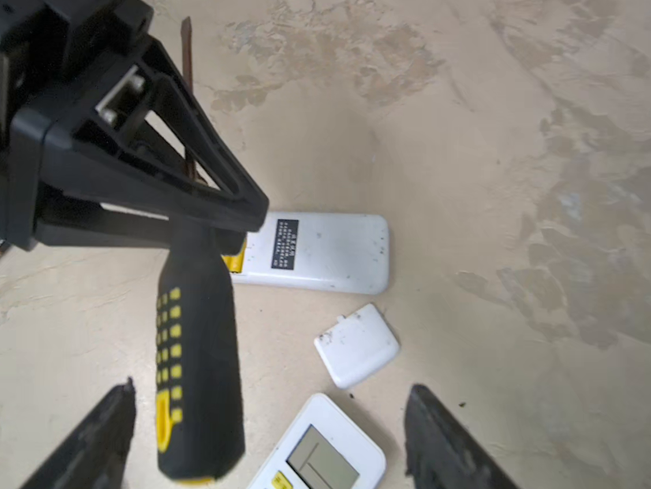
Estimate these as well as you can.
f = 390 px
[INFO] lateral move to align with the screwdriver (cm; use signs: + is right): -2.1
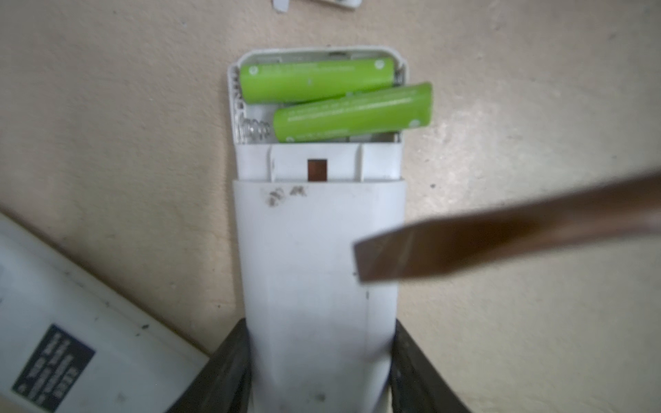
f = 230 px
[INFO] lateral move to align with the tilted green battery at (352,114) (cm; positive means right): 1.0
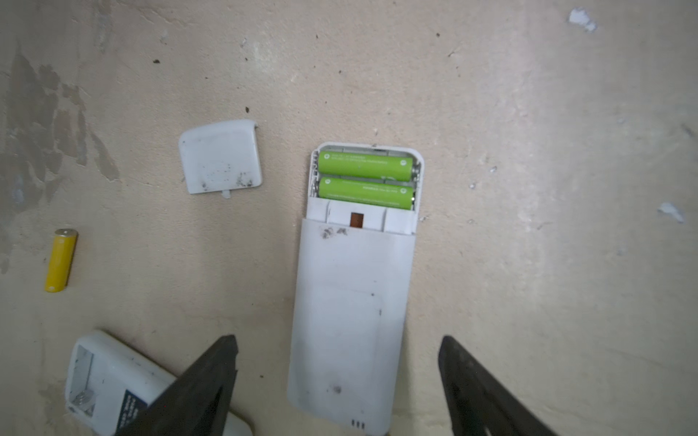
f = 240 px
[INFO] lateral move to align with the white remote control (cm; count right as positive): 0.8
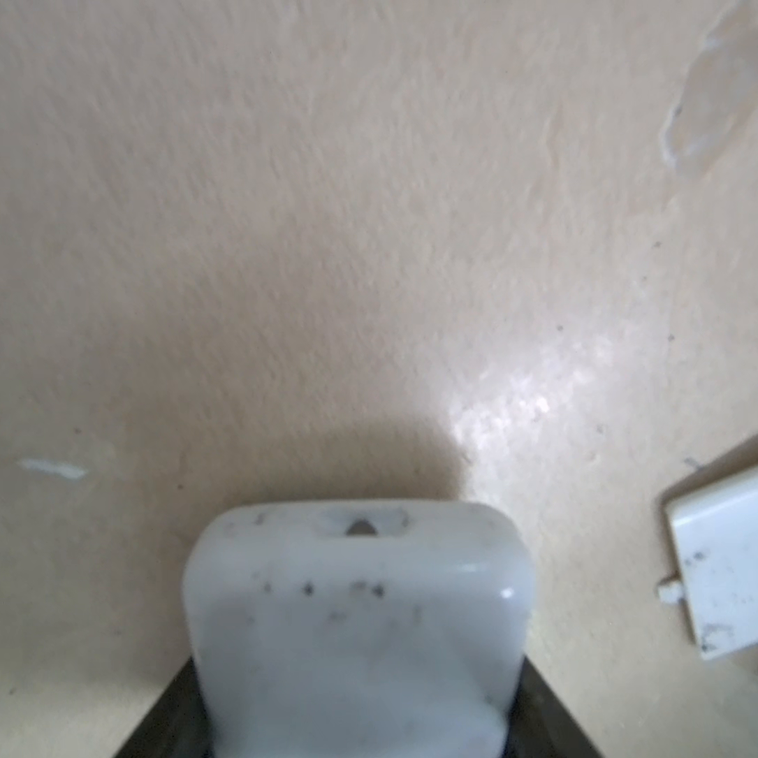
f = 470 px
[INFO] lateral move to align with the loose white battery cover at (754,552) (cm; positive means right): 8.3
